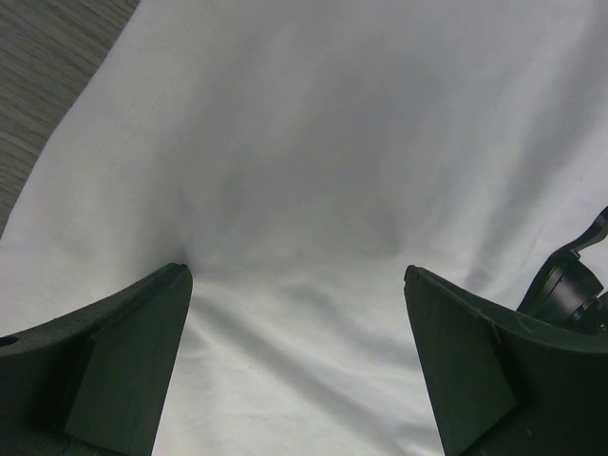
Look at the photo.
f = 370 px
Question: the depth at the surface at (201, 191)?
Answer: Looking through the camera, the surface at (201, 191) is about 14.1 centimeters away.

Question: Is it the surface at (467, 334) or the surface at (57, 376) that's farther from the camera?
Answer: Out of the surface at (467, 334) and the surface at (57, 376), the one further from the camera is the surface at (467, 334).

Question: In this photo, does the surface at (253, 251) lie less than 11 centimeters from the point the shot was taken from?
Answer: no

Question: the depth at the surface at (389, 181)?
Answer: The scene depth at the surface at (389, 181) is 14.8 centimeters.

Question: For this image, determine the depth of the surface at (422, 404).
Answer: In this image, the depth of the surface at (422, 404) is roughly 21.0 centimeters.

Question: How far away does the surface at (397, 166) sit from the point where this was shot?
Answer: Measured from the camera, the surface at (397, 166) is 14.6 centimeters away.

